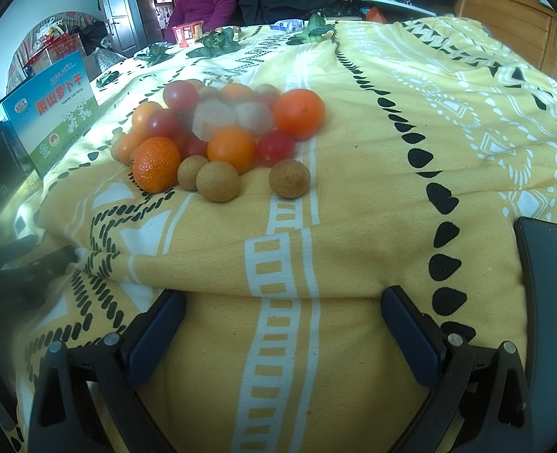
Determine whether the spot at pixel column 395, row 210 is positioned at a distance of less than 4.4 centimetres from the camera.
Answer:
no
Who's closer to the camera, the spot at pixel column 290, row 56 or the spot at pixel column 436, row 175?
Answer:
the spot at pixel column 436, row 175
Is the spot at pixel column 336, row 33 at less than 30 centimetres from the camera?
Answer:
no
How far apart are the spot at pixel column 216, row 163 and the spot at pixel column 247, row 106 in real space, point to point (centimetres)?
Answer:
7.0 centimetres
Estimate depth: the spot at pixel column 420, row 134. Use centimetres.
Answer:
13.2 centimetres
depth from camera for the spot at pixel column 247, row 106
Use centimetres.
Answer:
16.8 centimetres
